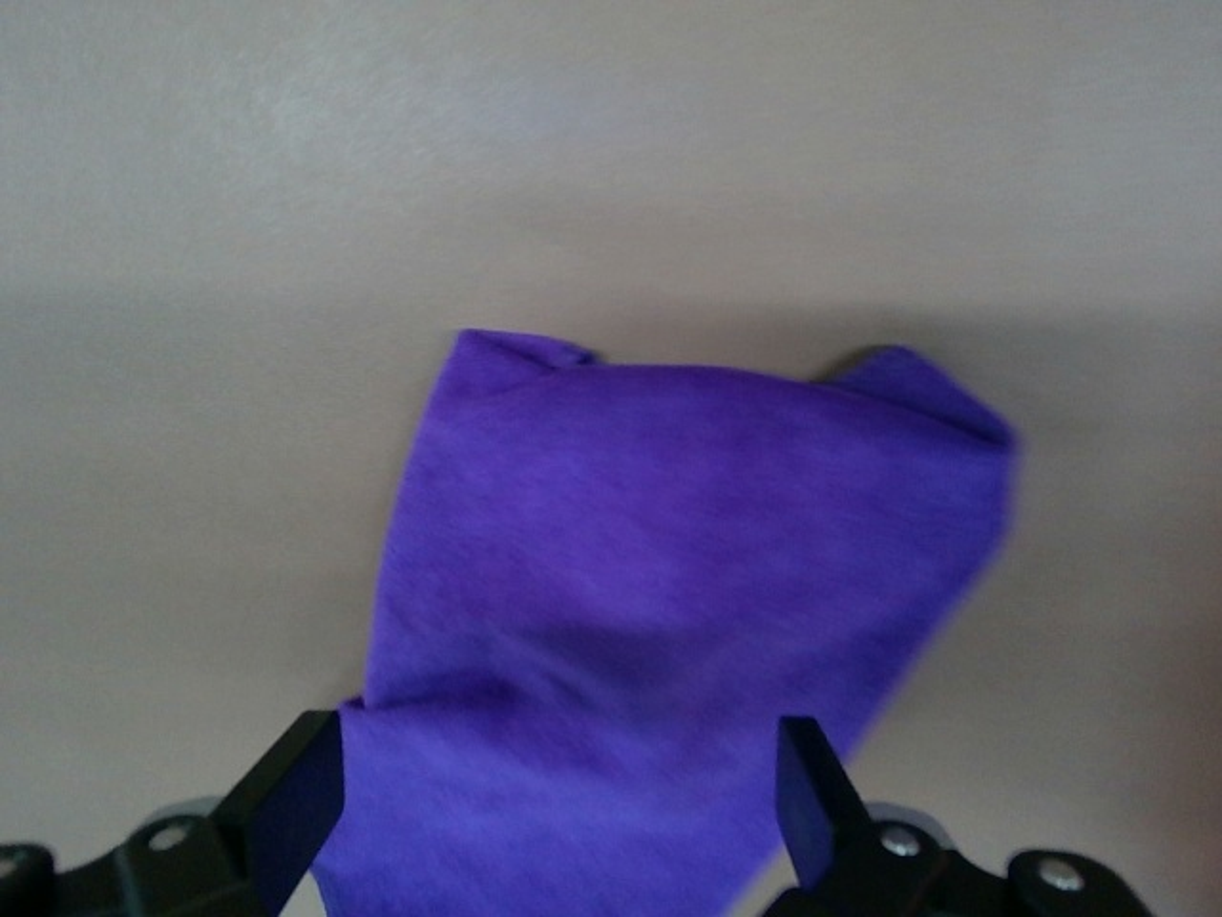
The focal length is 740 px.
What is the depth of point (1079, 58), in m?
0.167
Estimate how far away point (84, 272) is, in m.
0.199
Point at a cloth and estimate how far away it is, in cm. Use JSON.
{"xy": [646, 562], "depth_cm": 19.5}
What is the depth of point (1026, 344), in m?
0.187
